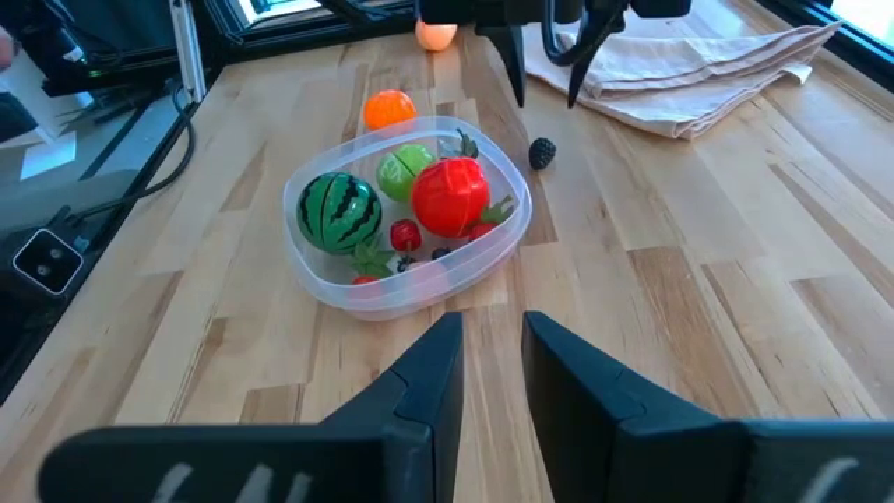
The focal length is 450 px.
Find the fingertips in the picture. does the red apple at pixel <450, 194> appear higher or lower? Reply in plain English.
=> The red apple at pixel <450, 194> is higher in the picture.
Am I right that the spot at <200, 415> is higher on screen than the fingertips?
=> No.
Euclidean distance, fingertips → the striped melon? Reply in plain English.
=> 21.9 cm, roughly.
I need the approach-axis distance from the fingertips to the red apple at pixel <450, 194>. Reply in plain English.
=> Looks like 20.2 cm.
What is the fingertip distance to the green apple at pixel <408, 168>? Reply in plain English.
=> Close to 24.6 cm.
